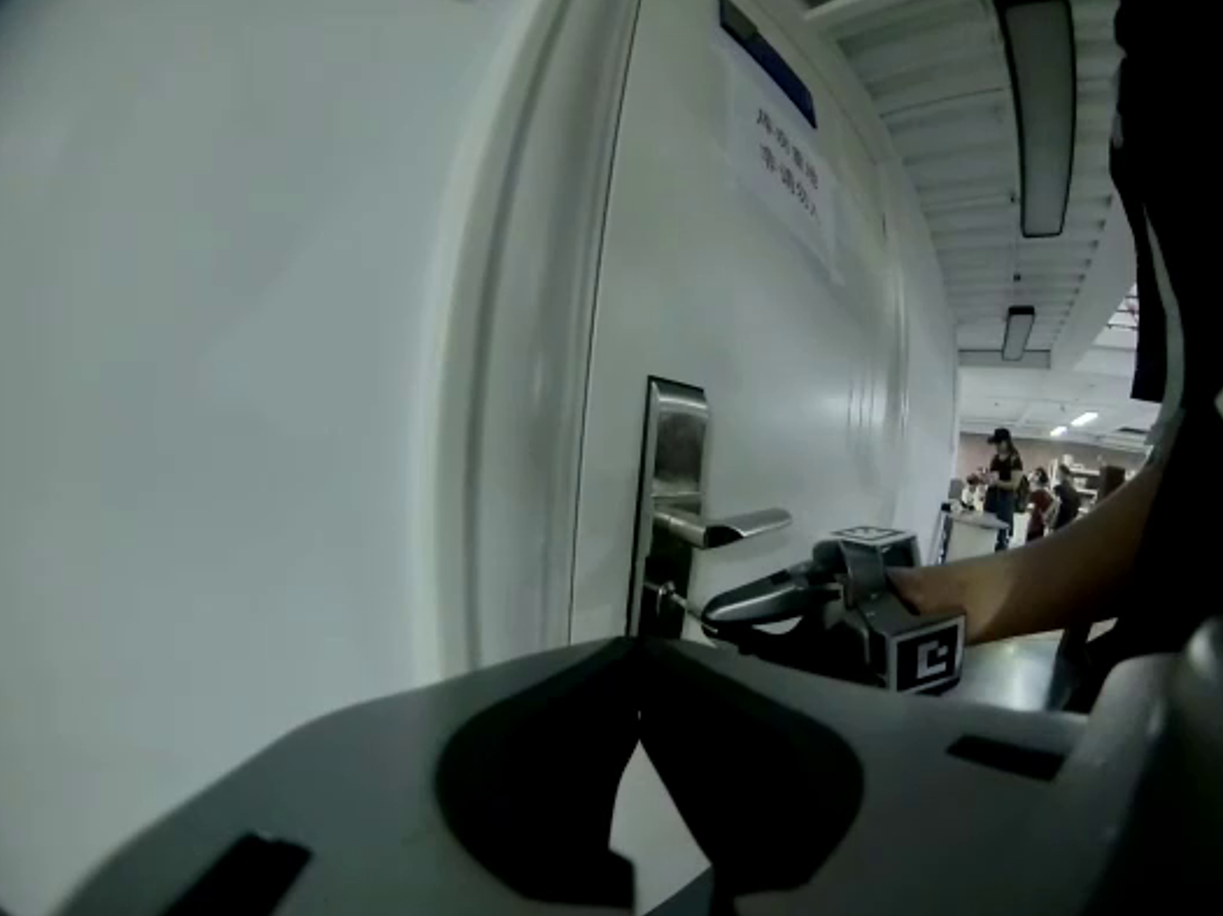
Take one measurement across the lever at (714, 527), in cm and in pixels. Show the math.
Physical size ~ 11.2 cm
Edge pixels: (655, 527), (774, 529)
Size in the image = sqrt((774 - 655)**2 + (529 - 527)**2) = 119 px
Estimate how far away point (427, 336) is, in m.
0.179
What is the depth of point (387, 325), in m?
0.170
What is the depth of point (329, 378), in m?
0.157
